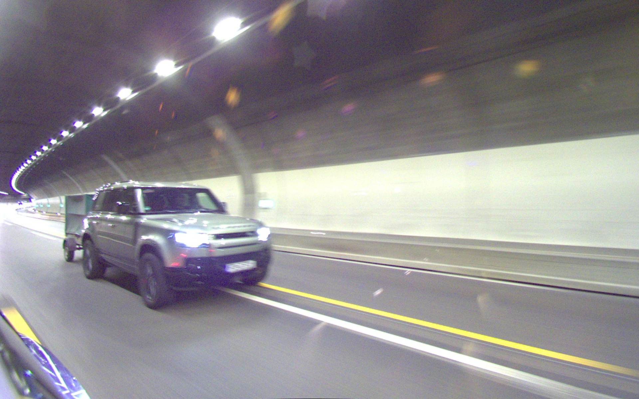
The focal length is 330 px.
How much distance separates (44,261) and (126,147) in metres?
18.8

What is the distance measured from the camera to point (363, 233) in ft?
46.4

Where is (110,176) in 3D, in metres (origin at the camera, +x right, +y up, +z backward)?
(-20.95, 2.17, -34.06)

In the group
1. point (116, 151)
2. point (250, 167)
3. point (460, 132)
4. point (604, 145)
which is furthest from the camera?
point (116, 151)

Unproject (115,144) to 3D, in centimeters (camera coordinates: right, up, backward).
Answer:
(-1598, 418, -2664)

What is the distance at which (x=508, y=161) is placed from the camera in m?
10.7

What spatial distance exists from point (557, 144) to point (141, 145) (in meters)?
25.1

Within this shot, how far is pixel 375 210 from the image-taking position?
14.0 meters

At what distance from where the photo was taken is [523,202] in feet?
34.4

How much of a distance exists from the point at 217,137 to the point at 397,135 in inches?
427

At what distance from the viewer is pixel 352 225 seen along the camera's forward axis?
47.9 ft

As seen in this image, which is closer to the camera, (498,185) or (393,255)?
(393,255)

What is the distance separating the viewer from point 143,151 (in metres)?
25.4

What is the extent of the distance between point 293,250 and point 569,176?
8336mm

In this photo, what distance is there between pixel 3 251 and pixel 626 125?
2005cm

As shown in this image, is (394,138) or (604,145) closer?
(604,145)

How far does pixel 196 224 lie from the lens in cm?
667

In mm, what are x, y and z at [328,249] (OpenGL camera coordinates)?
(358, -1310, -8702)

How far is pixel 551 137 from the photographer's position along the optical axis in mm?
9760

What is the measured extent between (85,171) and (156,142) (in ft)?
69.1

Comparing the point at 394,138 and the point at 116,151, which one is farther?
the point at 116,151

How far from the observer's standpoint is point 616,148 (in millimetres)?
8962

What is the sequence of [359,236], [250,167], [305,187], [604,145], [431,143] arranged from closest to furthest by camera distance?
1. [604,145]
2. [431,143]
3. [359,236]
4. [305,187]
5. [250,167]
